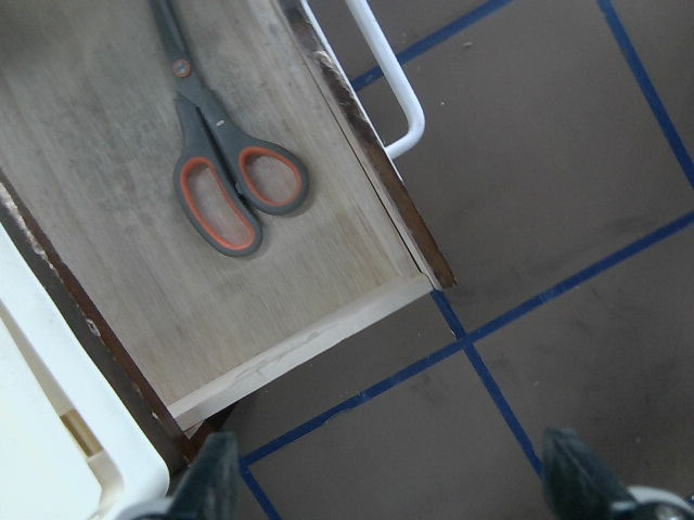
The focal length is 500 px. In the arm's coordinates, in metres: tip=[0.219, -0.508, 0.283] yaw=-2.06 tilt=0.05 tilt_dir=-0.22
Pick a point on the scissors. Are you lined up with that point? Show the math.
Scissors: pixel (246, 168)
Where the gripper would land: (370, 308)
Gap right in the image ~ -0.078 m
Gap up in the image ~ 0.109 m
Image right, in the arm's axes = (cos(yaw), sin(yaw)) = (cos(-2.06), sin(-2.06)) = (-0.470, -0.883)
Image up, in the arm's axes = (-sin(yaw), cos(yaw)) = (0.883, -0.470)
Move = gap right * image right + gap up * image up = -0.078 * (-0.470, -0.883) + 0.109 * (0.883, -0.470) = (0.133, 0.018) m
Target = tip + move = (0.219, -0.508) + (0.133, 0.018) = (0.352, -0.490) m
Length of the move = sqrt(0.133**2 + 0.018**2) = 0.134 m
Lined up (within 0.02 m)? 0.134 >= 0.02, so no
